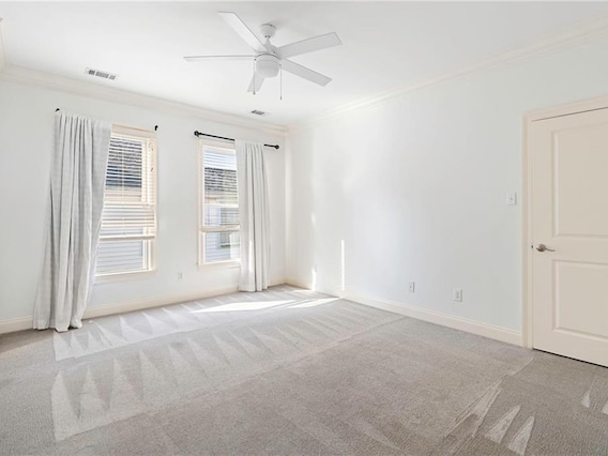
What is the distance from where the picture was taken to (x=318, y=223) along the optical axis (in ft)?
17.7

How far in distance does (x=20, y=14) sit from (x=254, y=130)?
127 inches

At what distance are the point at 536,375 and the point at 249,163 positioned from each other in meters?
4.47

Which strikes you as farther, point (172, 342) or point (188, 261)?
point (188, 261)

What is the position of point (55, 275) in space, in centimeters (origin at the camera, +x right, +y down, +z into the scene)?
(-274, 53, 379)

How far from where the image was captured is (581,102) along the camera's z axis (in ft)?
8.87

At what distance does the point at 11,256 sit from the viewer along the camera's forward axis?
3.65 meters

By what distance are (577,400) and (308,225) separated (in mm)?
4029

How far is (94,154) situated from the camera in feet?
13.2

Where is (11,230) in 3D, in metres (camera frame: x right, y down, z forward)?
(-3.08, 0.03, 3.63)

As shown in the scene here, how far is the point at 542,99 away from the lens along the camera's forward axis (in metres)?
2.94

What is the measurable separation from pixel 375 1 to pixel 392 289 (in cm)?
310

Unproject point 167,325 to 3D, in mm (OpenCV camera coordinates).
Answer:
(-1520, 1094, 3790)

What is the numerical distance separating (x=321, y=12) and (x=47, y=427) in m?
3.29

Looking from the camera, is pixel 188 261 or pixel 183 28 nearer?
pixel 183 28

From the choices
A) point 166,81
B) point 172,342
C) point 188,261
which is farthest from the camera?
point 188,261

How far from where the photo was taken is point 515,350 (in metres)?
2.96

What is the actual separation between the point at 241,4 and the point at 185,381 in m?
2.83

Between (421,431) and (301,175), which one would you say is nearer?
(421,431)

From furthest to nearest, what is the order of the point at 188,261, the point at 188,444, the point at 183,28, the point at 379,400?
the point at 188,261
the point at 183,28
the point at 379,400
the point at 188,444

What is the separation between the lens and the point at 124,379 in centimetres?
257

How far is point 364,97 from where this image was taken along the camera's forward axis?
4.38m

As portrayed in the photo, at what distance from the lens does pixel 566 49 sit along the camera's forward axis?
279 centimetres
